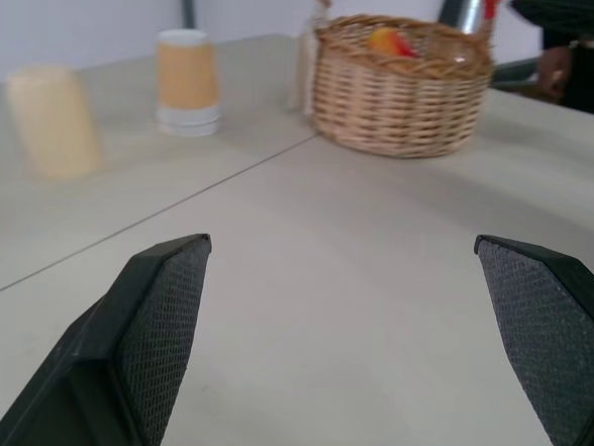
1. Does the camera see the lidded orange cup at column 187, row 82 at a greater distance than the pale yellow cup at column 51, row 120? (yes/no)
yes
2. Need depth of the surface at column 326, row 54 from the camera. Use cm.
I'd say 41.0 centimeters.
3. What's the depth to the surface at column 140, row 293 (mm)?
It's roughly 68 millimeters from the lens.
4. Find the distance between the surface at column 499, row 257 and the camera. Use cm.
It's 9.2 centimeters away.
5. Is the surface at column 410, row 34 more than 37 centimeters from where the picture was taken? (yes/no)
yes
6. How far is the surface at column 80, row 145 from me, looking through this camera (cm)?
Around 36.5 centimeters.
